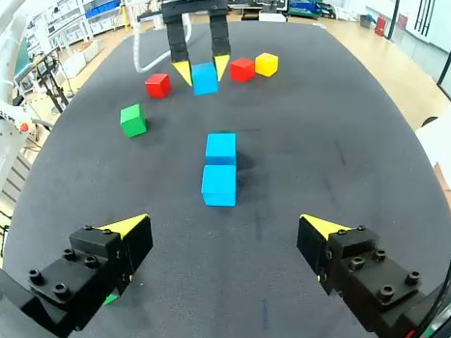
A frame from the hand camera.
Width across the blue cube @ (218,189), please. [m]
0.030

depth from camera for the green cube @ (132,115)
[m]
0.249

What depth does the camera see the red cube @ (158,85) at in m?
0.297

